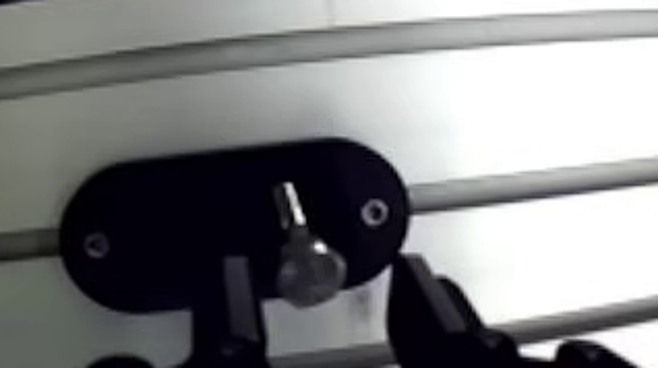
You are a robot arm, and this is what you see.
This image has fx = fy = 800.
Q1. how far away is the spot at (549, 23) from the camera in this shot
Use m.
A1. 0.251 meters.

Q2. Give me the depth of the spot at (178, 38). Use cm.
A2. 22.8 centimeters.

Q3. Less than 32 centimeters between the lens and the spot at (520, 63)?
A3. Yes.

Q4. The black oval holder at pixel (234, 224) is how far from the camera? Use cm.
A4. 22.5 centimeters.

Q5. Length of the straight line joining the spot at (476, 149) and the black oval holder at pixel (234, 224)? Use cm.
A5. 8.1 centimeters.

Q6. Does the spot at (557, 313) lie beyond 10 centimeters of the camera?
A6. Yes.

